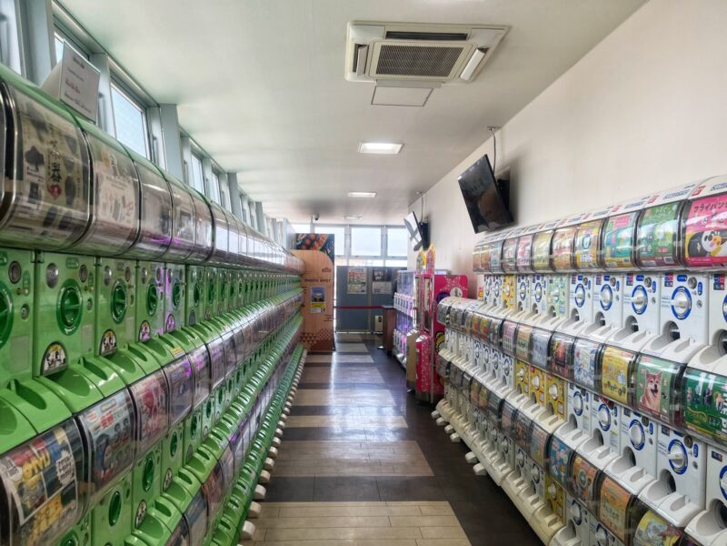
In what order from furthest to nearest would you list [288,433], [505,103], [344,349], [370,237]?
[370,237] → [344,349] → [288,433] → [505,103]

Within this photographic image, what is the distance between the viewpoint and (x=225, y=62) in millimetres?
3566

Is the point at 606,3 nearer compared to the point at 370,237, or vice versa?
the point at 606,3

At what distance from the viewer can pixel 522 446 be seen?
3346mm

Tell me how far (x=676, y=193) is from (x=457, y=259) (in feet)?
16.5

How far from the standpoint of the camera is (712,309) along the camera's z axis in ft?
6.07

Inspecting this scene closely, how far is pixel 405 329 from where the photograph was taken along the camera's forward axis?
9336 millimetres

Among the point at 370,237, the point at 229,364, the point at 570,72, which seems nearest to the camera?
the point at 229,364

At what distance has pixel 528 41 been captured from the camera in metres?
3.17

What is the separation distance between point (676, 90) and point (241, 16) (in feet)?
8.19

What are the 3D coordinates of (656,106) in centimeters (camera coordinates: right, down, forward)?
(161, -92, 261)

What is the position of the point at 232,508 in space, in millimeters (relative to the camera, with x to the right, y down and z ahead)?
(-800, 1431, 2889)

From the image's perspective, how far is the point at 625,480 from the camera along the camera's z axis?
223 centimetres

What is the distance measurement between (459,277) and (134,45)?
439 centimetres

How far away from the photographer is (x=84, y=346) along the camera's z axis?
4.20 feet

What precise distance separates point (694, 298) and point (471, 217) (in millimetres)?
3781

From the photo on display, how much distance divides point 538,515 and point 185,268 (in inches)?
107

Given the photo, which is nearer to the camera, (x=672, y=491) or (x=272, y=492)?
(x=672, y=491)

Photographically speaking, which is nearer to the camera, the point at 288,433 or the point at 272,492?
the point at 272,492

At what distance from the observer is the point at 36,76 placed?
2555mm

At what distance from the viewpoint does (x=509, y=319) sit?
3787 mm

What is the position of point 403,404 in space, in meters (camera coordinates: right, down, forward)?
(0.54, 1.80, 6.52)

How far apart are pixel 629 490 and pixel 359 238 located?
13882mm
